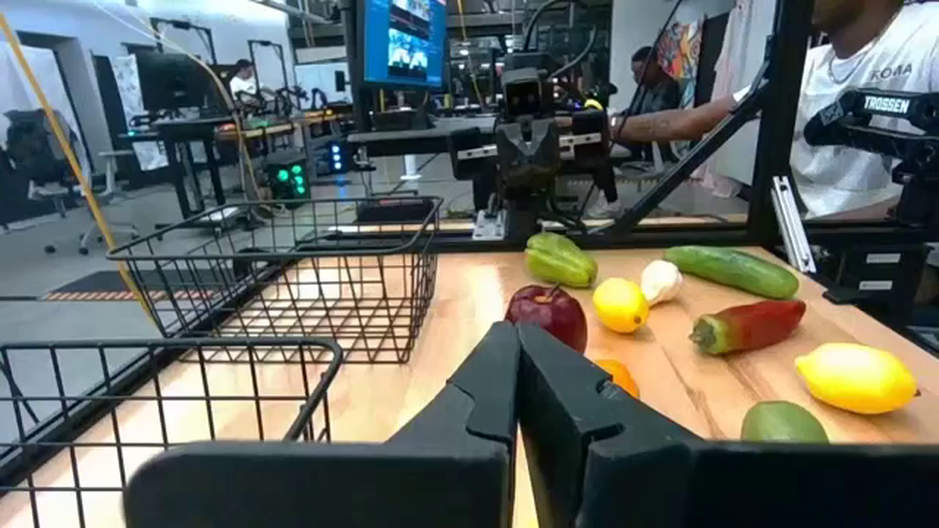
Which way, left or right, should the view swing so the shot moves off the apple and onto the lemon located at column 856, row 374?
right

Looking at this photo directly, which side of the picture is the lemon on, right or left?
right

From the camera's perspective, should a hand pushing the apple sideways toward the gripper start on its left or right side?
right

